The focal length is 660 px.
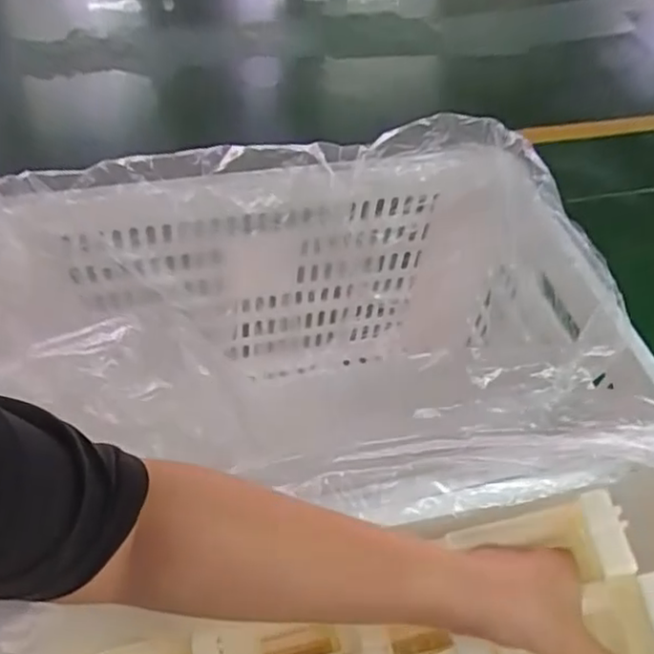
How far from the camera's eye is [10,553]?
0.851 feet

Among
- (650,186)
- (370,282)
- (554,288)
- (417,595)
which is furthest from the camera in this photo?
(650,186)

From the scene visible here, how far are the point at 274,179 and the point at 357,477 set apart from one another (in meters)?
0.34

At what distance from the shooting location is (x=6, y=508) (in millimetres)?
262

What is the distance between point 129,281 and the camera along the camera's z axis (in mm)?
684

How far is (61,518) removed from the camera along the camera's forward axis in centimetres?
28.3

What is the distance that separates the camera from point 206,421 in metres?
0.50

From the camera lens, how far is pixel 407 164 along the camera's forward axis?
0.70m

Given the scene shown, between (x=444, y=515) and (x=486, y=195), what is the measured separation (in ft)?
1.28

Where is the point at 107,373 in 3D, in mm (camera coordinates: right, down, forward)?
(-160, 35, 476)

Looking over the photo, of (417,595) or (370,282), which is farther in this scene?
(370,282)

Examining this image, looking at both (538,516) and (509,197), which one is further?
(509,197)

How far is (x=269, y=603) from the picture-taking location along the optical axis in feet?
1.14

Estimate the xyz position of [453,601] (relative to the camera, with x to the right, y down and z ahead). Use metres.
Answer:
(0.068, 0.148, 0.347)

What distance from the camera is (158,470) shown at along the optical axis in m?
0.35

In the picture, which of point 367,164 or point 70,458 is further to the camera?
point 367,164

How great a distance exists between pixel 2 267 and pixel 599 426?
19.05 inches

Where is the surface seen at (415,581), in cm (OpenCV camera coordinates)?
(4.7, 13.5, 34.2)

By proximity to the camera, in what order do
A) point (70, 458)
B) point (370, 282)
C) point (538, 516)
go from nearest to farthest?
1. point (70, 458)
2. point (538, 516)
3. point (370, 282)

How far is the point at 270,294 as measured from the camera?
0.79 m

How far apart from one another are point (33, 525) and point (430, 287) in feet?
2.16

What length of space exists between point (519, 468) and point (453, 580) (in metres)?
0.14

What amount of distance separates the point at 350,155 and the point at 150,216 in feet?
0.70
